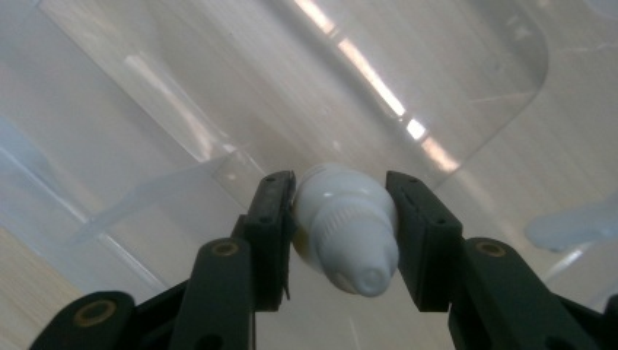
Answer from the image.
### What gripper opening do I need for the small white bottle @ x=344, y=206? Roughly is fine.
about 25mm

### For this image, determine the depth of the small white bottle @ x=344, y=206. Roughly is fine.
about 78mm

